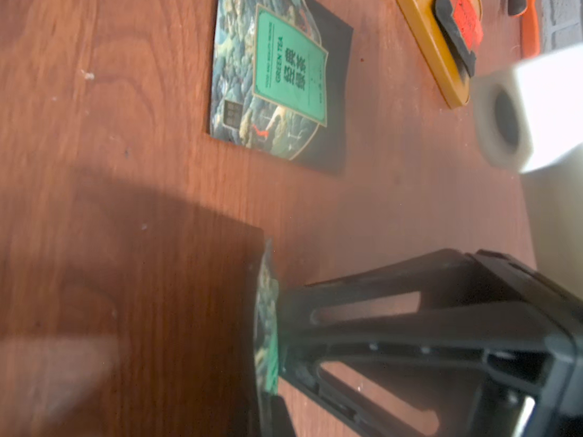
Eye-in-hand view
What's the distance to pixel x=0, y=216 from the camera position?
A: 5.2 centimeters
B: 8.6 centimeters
B
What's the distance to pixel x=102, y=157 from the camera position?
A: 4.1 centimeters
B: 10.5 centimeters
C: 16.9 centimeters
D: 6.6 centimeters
B
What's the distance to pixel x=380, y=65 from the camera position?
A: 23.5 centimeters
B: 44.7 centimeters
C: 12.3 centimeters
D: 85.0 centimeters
A
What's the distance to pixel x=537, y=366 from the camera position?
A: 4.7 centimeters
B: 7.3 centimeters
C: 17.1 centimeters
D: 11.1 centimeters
D
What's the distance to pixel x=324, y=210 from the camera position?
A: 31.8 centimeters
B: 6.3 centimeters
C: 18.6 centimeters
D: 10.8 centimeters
C
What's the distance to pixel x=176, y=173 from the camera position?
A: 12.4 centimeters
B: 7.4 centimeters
A
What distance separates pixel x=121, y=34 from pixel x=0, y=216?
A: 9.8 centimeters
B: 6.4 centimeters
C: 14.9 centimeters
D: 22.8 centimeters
B
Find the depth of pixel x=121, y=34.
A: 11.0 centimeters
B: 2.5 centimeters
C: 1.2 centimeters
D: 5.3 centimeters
A
